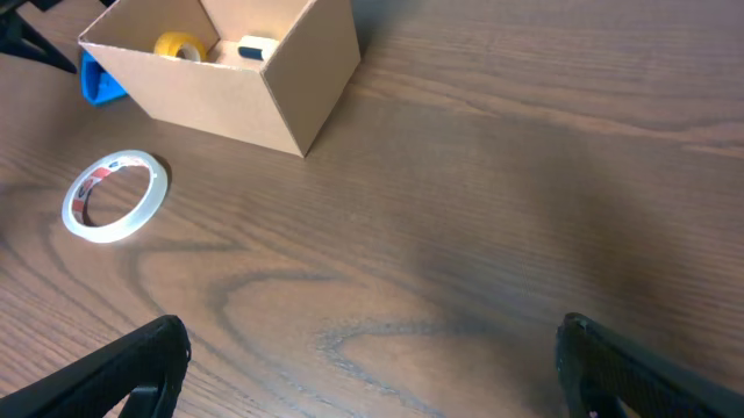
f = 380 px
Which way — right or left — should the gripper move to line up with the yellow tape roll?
left

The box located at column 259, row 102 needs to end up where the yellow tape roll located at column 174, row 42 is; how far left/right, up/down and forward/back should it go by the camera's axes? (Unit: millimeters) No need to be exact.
112 millimetres to the left; 87 millimetres up; 89 millimetres forward

